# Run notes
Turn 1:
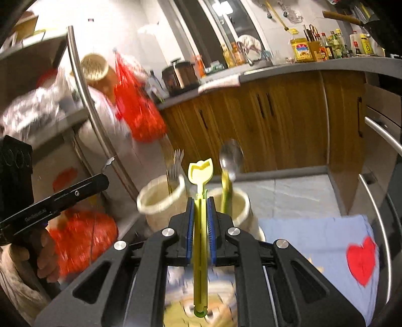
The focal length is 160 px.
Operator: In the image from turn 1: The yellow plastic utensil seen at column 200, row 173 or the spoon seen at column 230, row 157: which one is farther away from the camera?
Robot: the spoon
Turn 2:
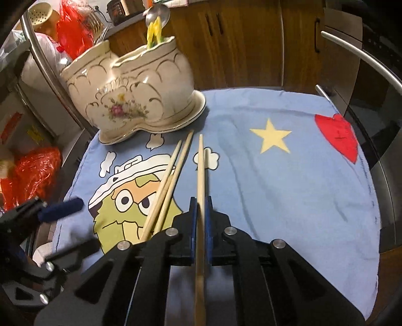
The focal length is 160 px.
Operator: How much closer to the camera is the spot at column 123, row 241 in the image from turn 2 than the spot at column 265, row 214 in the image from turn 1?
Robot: 80.4 cm
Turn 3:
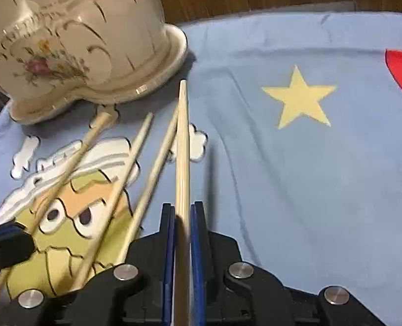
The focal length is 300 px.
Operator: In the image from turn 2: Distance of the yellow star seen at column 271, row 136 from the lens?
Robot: around 16.5 cm
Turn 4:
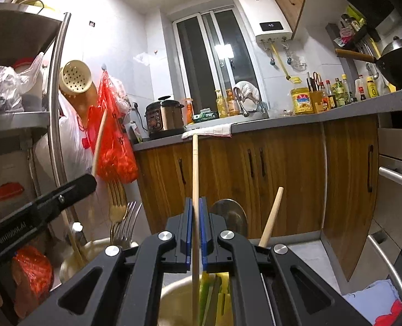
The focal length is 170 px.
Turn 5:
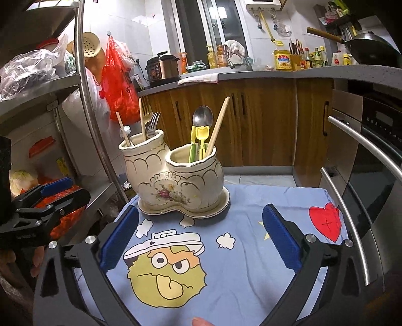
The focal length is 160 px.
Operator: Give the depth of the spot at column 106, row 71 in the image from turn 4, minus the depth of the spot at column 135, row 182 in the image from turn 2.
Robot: 72.2 cm
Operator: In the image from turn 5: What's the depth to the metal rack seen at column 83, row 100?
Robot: around 38.7 cm
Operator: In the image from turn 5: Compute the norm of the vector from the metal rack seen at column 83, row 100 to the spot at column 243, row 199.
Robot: around 57.2 cm
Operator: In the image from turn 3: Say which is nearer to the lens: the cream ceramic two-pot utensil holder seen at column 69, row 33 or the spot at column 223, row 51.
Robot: the cream ceramic two-pot utensil holder seen at column 69, row 33
